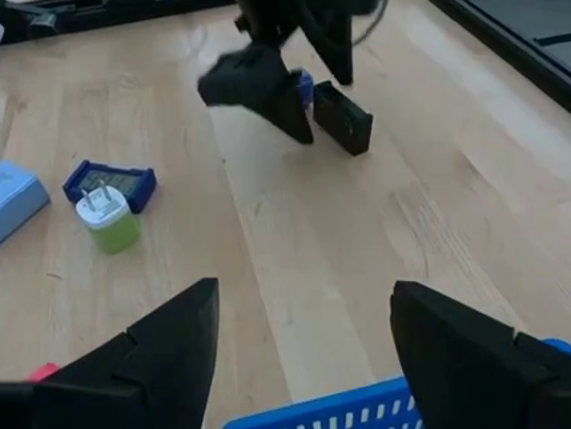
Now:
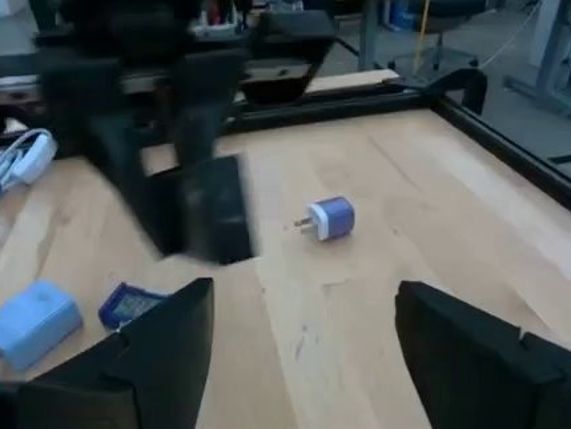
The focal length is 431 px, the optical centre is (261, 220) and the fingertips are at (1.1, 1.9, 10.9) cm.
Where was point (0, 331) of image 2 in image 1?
out of view
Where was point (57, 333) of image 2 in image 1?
[26, 210]
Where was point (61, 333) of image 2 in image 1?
[30, 210]
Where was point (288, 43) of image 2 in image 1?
out of view
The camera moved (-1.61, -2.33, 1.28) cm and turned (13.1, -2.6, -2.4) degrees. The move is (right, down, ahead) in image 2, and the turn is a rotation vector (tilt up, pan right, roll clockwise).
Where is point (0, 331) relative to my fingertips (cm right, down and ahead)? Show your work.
Match in image 1: out of view, so can't triangulate
Depth ≈ 29.1 cm
Right of the camera ≈ -17.8 cm
Down from the camera ≈ 7.5 cm
Offset = (right, down, depth) − fingertips = (-17.8, 7.5, 29.1) − (1.1, 1.9, 10.9) = (-18.9, 5.6, 18.2) cm
Between the fingers? no
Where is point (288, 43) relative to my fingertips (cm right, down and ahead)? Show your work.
Match in image 1: out of view, so can't triangulate
Depth ≈ 20.6 cm
Right of the camera = (x − centre x) × depth / focal length = (288 − 261) × 20.6 / 431 = 1.3 cm
Down from the camera = (y − centre y) × depth / focal length = (43 − 220) × 20.6 / 431 = -8.5 cm
Offset = (right, down, depth) − fingertips = (1.3, -8.5, 20.6) − (1.1, 1.9, 10.9) = (0.2, -10.4, 9.7) cm
Between the fingers? no
